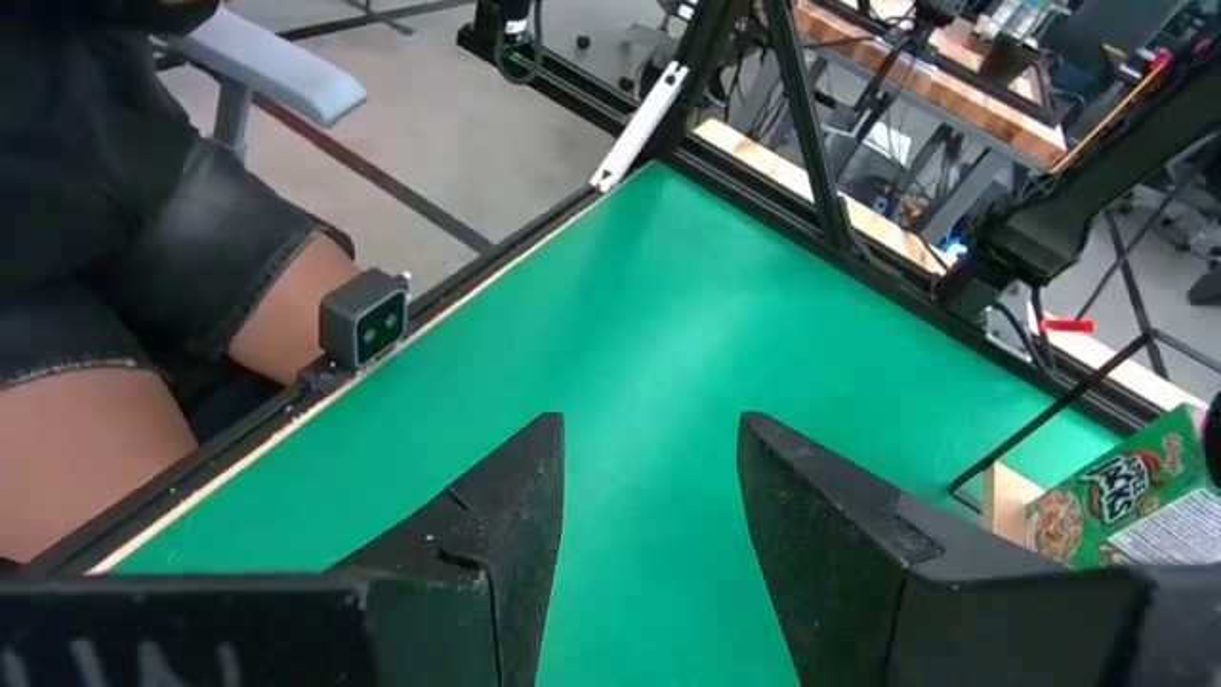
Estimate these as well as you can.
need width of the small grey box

Around 0.061 m, I'd say.

